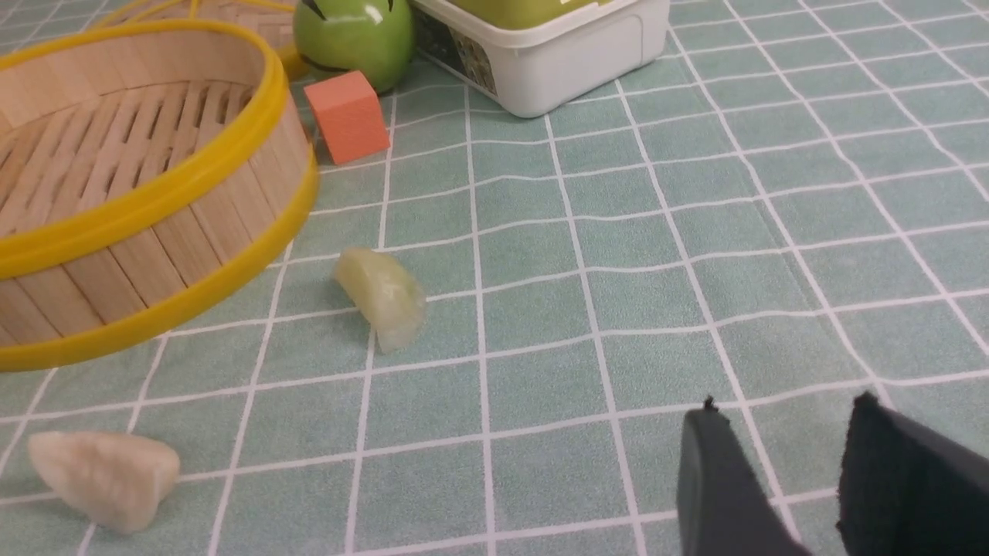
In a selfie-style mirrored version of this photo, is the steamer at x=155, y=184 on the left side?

No.

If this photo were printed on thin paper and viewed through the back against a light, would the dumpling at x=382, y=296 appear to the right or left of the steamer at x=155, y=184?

Left.

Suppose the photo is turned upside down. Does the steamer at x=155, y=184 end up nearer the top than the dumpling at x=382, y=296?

No.

